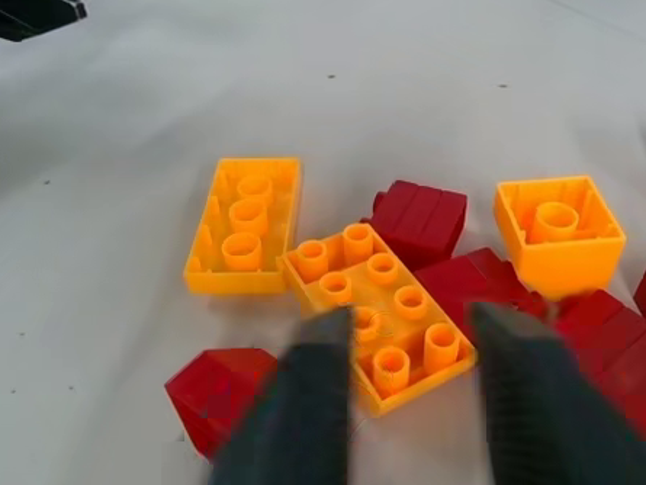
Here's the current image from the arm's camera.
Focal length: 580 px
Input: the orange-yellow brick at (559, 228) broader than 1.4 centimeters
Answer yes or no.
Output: yes
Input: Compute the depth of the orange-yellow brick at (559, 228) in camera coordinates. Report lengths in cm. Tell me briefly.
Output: The depth is 17.9 centimeters.
